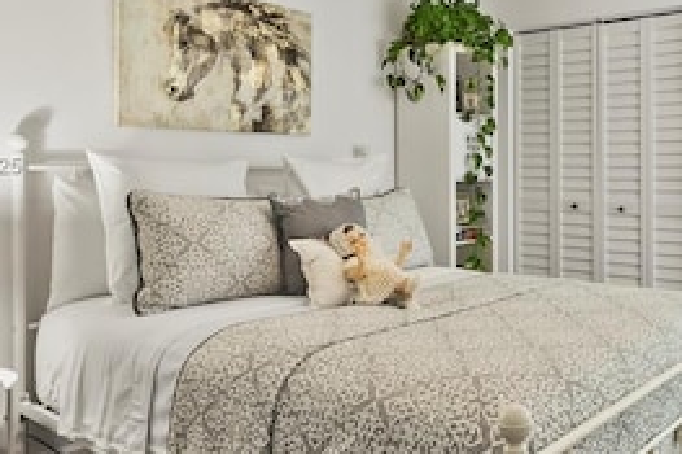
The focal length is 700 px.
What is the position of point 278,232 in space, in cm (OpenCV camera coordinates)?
(-20, 1, 281)

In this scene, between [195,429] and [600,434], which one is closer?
[600,434]

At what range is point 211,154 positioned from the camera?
3.43 meters

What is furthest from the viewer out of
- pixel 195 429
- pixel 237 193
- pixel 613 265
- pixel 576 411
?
pixel 613 265

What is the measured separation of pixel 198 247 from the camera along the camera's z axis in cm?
263

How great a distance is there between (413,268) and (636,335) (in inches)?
57.4

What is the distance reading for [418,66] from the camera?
4061 mm

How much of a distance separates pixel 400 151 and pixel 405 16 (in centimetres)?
82

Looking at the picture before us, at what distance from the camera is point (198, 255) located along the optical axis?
8.60 ft

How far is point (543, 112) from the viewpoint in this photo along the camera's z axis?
4.29 meters

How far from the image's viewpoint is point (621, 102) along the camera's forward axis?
12.8 ft

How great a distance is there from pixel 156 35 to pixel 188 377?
1666 mm

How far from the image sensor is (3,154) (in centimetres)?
290

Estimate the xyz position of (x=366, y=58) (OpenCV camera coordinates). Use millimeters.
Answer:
(175, -966, 4002)

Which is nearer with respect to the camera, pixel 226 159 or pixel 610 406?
pixel 610 406

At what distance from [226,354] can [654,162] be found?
2767mm

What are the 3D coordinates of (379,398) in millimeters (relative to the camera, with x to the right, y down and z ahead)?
(106, 382, 1640)

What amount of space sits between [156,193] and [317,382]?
123cm

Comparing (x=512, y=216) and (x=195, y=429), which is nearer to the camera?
(x=195, y=429)

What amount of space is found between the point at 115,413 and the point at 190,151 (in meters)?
1.31

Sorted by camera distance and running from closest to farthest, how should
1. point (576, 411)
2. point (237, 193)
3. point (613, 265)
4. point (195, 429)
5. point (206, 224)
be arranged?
point (576, 411)
point (195, 429)
point (206, 224)
point (237, 193)
point (613, 265)

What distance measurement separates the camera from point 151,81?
3221mm

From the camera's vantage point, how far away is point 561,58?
414cm
